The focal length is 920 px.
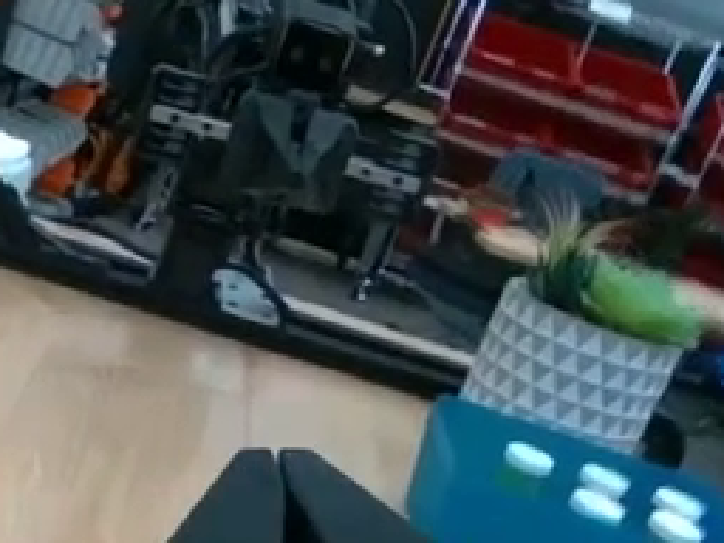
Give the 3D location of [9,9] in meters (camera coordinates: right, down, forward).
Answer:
(-1.029, -0.771, 2.581)

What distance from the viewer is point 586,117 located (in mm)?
4225

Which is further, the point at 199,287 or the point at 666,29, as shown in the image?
the point at 666,29

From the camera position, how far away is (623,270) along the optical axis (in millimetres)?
692

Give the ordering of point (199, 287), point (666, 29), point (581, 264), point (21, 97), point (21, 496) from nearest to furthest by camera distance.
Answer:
point (21, 496) → point (581, 264) → point (199, 287) → point (21, 97) → point (666, 29)

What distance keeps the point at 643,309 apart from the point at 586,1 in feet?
12.708

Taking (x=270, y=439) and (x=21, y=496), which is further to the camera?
(x=270, y=439)

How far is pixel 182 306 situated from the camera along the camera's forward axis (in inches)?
29.46

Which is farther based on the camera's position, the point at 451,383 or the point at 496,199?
the point at 496,199

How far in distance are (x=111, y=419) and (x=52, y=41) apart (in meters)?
2.383

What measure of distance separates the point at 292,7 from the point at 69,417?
0.942 ft

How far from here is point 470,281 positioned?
10.914 feet

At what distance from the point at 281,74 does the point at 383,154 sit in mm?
80

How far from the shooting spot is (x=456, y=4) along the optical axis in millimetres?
4173

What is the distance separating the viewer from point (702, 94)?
14.133 feet

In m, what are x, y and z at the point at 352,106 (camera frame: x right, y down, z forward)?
(-0.009, -0.105, 0.604)

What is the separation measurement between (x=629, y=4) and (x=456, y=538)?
4421mm

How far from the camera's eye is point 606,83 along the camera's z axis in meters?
4.246

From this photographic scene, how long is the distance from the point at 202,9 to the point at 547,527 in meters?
0.555

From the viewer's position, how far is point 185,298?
748 millimetres

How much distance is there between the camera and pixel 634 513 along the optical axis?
1.963 feet

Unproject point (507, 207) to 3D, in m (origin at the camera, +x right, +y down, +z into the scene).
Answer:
(0.491, -0.219, 3.422)

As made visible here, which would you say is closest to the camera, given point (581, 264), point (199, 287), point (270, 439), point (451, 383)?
point (270, 439)
